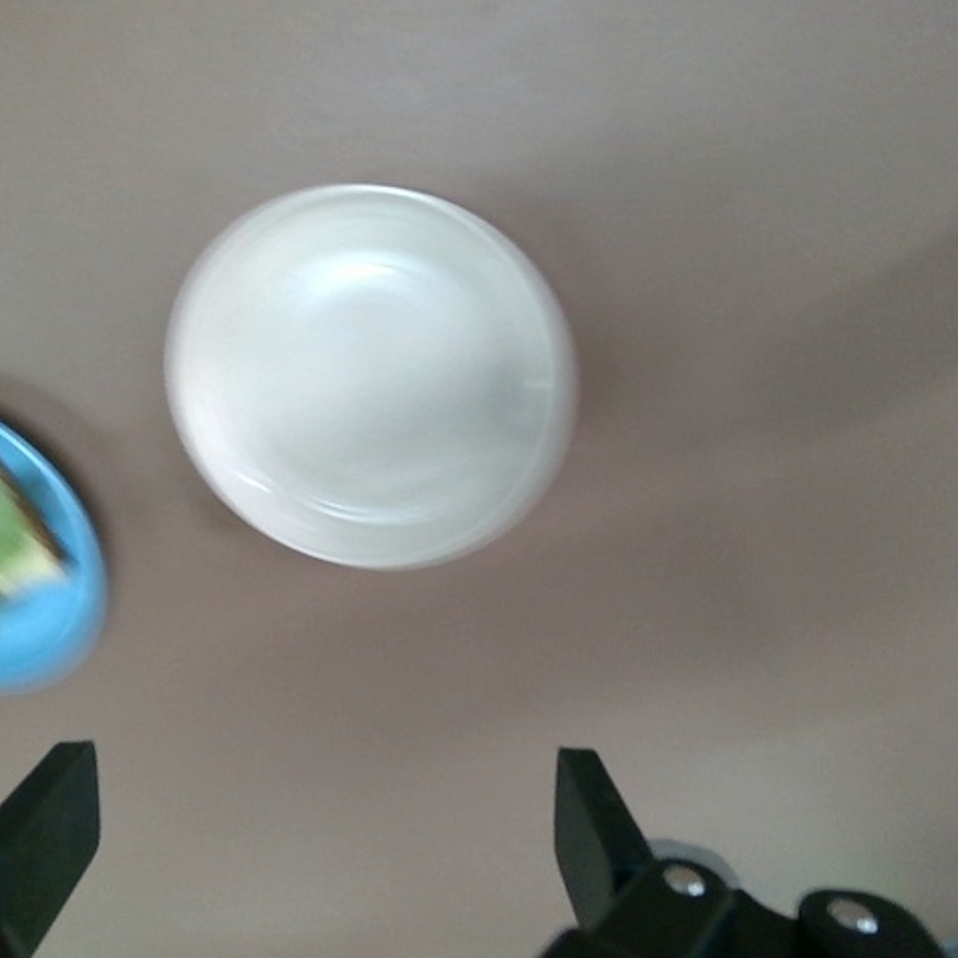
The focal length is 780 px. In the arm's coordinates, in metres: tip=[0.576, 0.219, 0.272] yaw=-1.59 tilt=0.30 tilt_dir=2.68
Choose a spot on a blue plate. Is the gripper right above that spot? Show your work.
Blue plate: pixel (39, 628)
Where the gripper would land: (426, 401)
Offset right in the picture: about -0.243 m
Offset up in the picture: about -0.153 m
Picture right, in the arm's axes = (cos(yaw), sin(yaw)) = (cos(-1.59), sin(-1.59)) = (-0.019, -1.000)
Picture up, in the arm's axes = (-sin(yaw), cos(yaw)) = (1.000, -0.019)
Move = offset right * picture right + offset up * picture up = -0.243 * (-0.019, -1.000) + (-0.153) * (1.000, -0.019) = (-0.148, 0.246) m
New position = tip + move = (0.576, 0.219) + (-0.148, 0.246) = (0.428, 0.465) m
Distance to move = sqrt((-0.148)^2 + 0.246^2) = 0.287 m
Lined up (within 0.02 m)? 0.287 >= 0.02, so no
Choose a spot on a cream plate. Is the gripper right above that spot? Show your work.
Cream plate: pixel (371, 377)
Where the gripper would land: (426, 401)
Offset right in the picture: about -0.028 m
Offset up in the picture: about 0.012 m
Picture right, in the arm's axes = (cos(yaw), sin(yaw)) = (cos(-1.59), sin(-1.59)) = (-0.019, -1.000)
Picture up, in the arm's axes = (-sin(yaw), cos(yaw)) = (1.000, -0.019)
Move = offset right * picture right + offset up * picture up = -0.028 * (-0.019, -1.000) + 0.012 * (1.000, -0.019) = (0.013, 0.028) m
New position = tip + move = (0.576, 0.219) + (0.013, 0.028) = (0.589, 0.247) m
Distance to move = sqrt(0.013^2 + 0.028^2) = 0.031 m
Lined up (within 0.02 m)? 0.031 >= 0.02, so no
